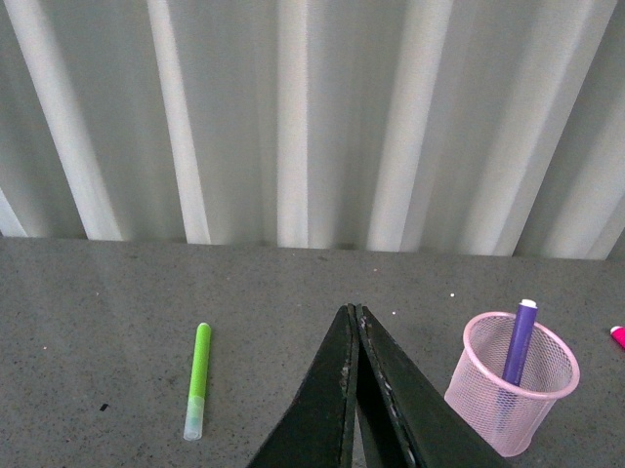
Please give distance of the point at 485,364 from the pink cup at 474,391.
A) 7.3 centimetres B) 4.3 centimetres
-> A)
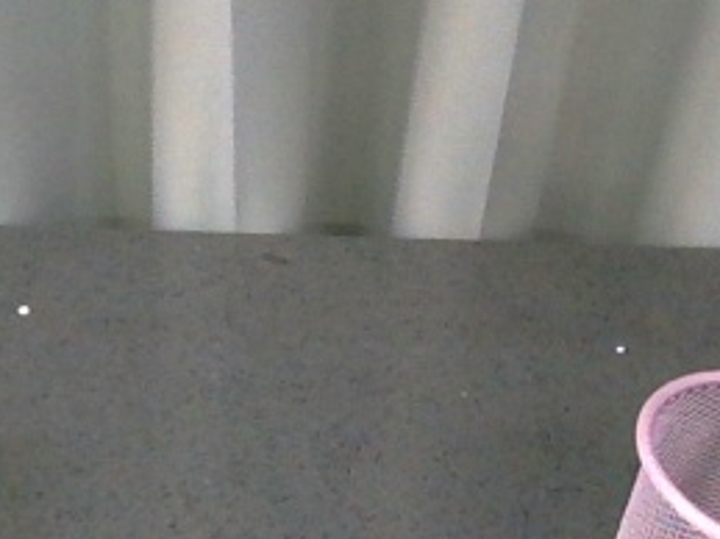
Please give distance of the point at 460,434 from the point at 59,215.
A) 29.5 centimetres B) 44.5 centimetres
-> A)
